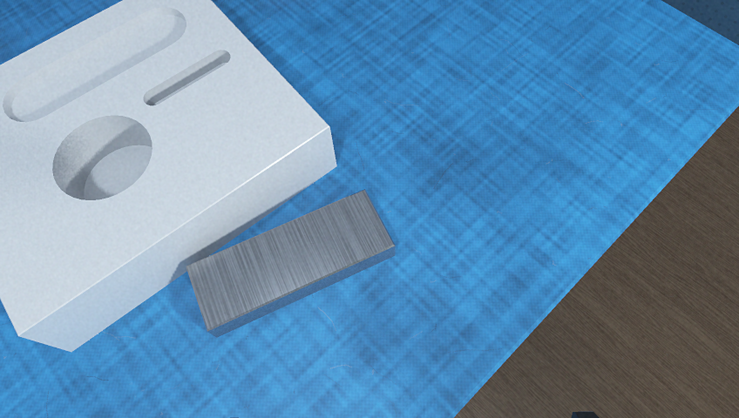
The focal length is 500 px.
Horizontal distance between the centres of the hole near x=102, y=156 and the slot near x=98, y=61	6.1 centimetres
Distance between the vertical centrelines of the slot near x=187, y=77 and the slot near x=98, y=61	5.1 centimetres
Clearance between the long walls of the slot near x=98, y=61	3.1 centimetres
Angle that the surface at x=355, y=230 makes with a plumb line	90°
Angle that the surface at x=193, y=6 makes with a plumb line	90°
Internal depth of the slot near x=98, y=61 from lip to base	0.6 centimetres
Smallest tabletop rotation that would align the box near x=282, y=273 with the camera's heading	68°
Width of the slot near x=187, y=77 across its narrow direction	1.1 centimetres
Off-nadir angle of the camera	25°
